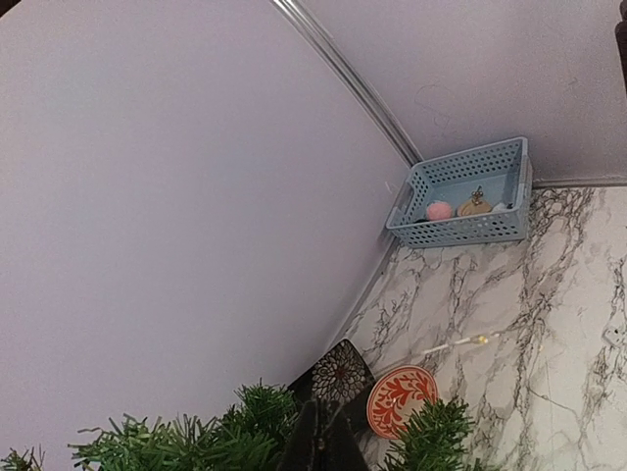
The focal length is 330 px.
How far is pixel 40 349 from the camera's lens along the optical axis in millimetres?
396

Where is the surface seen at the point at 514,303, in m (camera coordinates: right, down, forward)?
(0.307, 0.097, 0.452)

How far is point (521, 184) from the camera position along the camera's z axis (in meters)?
0.485

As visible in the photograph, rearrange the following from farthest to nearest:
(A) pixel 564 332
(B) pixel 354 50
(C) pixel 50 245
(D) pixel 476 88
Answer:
1. (B) pixel 354 50
2. (D) pixel 476 88
3. (C) pixel 50 245
4. (A) pixel 564 332

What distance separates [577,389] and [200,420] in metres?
0.633

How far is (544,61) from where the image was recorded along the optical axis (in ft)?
1.364

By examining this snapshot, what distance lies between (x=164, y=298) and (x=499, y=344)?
547 mm

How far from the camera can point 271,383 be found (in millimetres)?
634

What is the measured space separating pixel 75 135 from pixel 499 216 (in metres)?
0.721

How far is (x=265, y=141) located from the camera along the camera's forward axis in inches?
24.03

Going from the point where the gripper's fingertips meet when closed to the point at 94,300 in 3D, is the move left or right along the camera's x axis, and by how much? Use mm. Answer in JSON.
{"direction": "left", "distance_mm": 373}

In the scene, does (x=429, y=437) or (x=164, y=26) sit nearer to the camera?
(x=429, y=437)

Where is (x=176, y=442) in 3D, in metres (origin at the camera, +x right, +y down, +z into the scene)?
(-0.064, 0.090, 0.121)

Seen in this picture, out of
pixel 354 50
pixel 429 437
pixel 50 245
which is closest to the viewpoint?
pixel 429 437

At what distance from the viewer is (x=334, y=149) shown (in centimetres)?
69.8

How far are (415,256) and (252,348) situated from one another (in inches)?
15.29

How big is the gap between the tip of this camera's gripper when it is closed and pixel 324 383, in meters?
0.564

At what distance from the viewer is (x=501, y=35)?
432mm

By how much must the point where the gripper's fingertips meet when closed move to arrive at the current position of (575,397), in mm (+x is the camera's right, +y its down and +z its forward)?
(319, 142, 203)

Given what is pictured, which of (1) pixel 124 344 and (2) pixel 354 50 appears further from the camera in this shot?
(2) pixel 354 50

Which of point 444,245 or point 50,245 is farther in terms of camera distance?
point 444,245

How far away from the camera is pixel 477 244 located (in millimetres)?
586

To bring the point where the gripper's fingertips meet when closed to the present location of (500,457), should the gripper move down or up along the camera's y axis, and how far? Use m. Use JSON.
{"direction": "down", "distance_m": 0.221}

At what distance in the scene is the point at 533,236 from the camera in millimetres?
500

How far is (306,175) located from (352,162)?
125 mm

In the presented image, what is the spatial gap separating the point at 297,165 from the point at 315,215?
4.30 inches

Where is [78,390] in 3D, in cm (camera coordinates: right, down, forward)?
(-41.9, 25.7, 43.0)
